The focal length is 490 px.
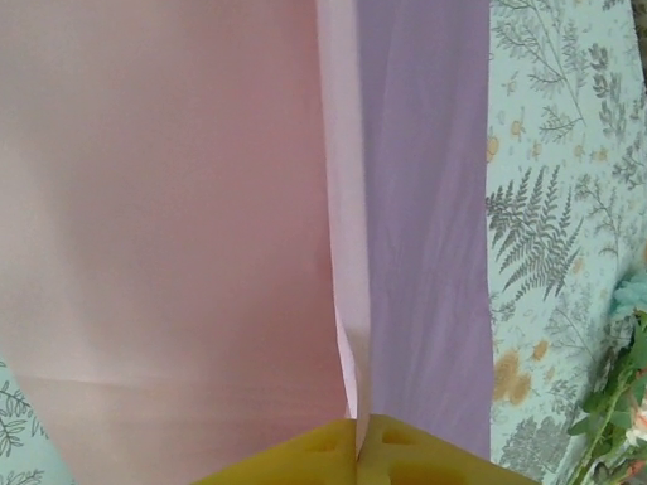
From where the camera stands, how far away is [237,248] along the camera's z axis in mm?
212

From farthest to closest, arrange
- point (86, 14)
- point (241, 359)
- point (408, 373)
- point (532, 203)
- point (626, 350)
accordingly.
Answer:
point (626, 350)
point (532, 203)
point (408, 373)
point (241, 359)
point (86, 14)

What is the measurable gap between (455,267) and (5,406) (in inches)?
9.57

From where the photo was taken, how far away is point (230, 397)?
0.226 m

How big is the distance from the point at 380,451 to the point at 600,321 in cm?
49.5

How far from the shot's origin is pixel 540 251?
0.372 m

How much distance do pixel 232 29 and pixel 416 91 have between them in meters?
0.103

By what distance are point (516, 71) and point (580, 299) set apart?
0.244 m

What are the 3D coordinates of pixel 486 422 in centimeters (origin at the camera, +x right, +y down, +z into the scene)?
(13.3, 14.7, 38.8)

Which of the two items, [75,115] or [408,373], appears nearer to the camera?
[75,115]

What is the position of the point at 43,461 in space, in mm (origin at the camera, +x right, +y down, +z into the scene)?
(-108, 85, 190)

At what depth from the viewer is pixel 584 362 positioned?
48.7 cm

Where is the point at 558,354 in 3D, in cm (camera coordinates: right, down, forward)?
(21.9, 10.5, 44.2)

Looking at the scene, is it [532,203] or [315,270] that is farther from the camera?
[532,203]

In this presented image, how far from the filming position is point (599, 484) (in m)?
0.534

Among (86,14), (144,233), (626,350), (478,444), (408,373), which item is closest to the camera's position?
(86,14)

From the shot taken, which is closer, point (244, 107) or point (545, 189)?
point (244, 107)

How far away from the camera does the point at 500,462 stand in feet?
1.416

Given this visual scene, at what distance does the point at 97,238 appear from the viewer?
180 millimetres

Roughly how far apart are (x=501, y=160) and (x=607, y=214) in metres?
0.181

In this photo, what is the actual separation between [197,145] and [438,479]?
0.156 m

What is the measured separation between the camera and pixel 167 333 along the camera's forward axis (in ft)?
0.666

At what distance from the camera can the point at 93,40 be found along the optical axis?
0.541 feet
